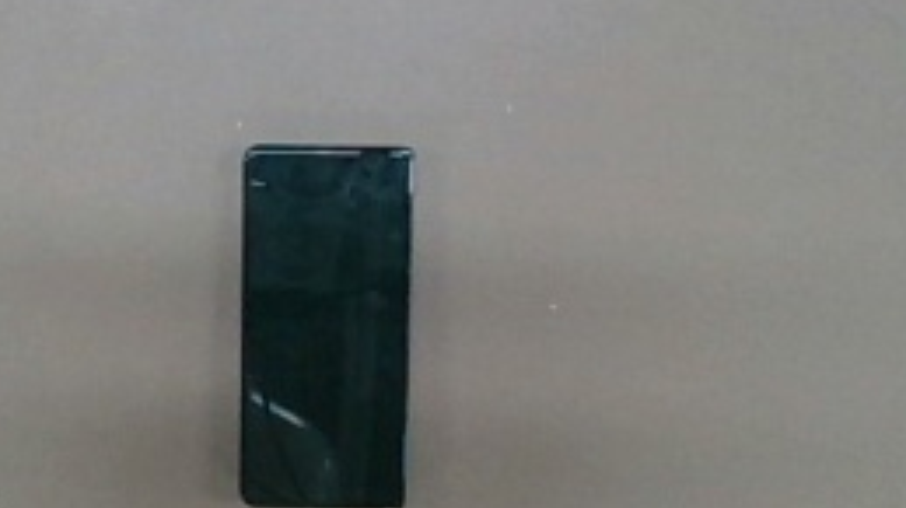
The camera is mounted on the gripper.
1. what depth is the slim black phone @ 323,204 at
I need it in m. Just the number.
0.573
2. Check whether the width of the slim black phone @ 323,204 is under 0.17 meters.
yes
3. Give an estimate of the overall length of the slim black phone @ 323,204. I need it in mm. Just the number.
155
